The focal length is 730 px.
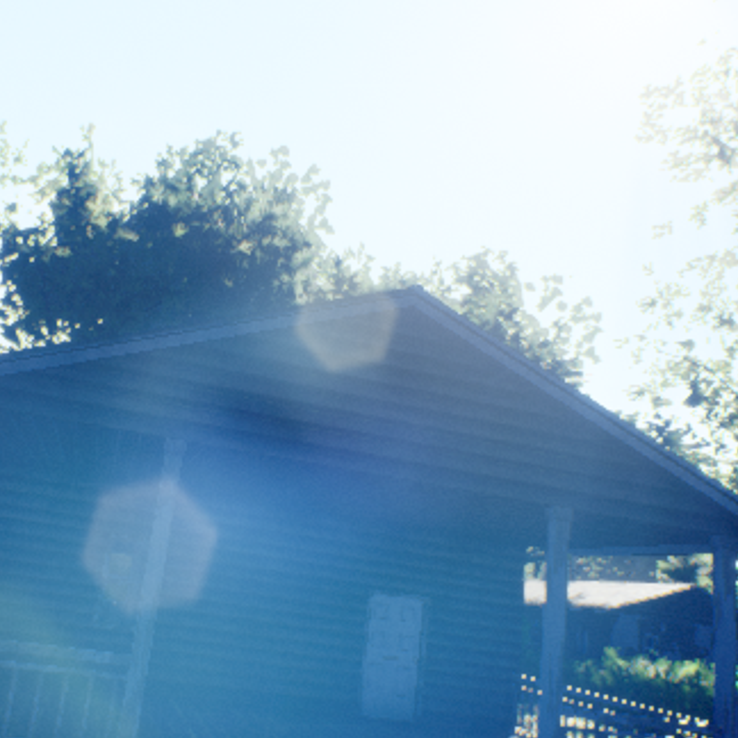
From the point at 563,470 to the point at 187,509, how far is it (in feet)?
21.6

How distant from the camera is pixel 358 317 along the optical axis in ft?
30.8

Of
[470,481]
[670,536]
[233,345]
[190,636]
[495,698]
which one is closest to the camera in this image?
[233,345]

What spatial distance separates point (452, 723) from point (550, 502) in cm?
627

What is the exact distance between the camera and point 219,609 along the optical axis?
12516 millimetres

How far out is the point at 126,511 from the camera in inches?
487

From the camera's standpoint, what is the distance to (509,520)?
37.6 ft

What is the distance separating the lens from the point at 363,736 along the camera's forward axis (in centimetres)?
1093

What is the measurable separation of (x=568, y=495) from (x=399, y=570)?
510 centimetres

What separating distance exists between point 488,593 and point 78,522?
26.0 feet

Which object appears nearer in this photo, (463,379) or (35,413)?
(35,413)

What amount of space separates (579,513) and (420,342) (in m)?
3.11

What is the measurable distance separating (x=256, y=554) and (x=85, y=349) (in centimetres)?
665

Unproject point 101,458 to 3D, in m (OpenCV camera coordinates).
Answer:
(-3.94, 1.34, 10.16)

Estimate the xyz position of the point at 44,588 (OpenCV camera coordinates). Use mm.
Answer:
(-5546, 3776, 11540)

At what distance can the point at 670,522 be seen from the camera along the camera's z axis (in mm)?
10226

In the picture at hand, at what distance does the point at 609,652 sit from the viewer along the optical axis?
29.4 meters

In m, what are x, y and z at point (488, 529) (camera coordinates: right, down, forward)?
(1.98, 2.83, 12.86)

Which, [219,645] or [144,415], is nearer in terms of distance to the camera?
[144,415]

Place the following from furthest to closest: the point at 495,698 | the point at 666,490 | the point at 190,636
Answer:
the point at 495,698 > the point at 190,636 > the point at 666,490

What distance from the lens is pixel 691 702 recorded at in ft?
82.8

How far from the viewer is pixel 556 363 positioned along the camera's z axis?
46.3 m

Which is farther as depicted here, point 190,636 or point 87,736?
point 190,636
